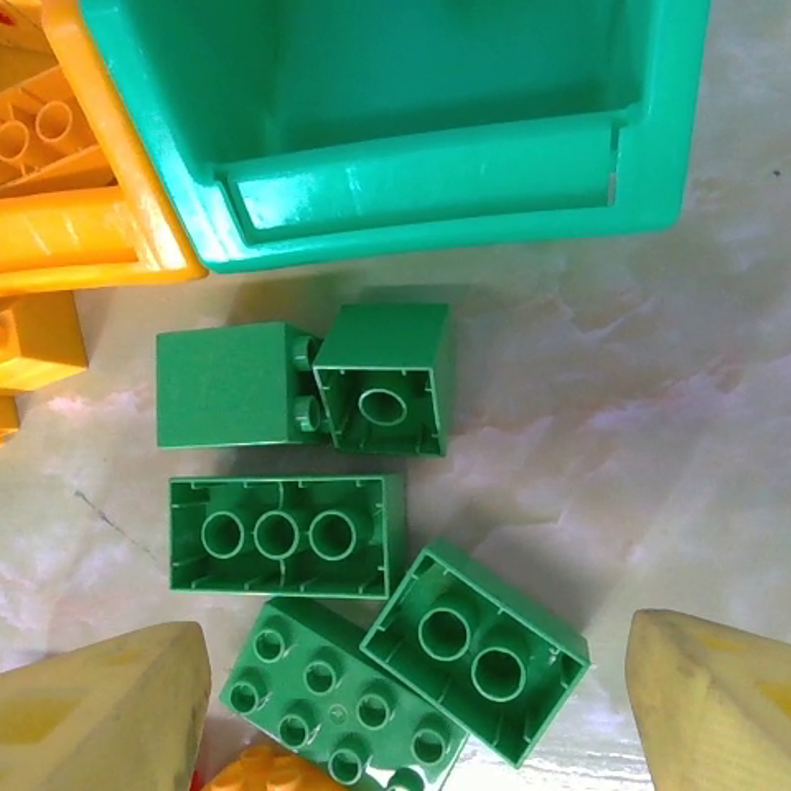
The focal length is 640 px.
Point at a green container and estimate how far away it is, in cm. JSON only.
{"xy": [313, 131], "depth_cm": 19.9}
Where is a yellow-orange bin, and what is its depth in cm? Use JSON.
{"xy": [25, 239], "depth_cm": 17.7}
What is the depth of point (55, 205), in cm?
16.9
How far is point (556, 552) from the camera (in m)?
0.176
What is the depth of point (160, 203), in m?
0.159
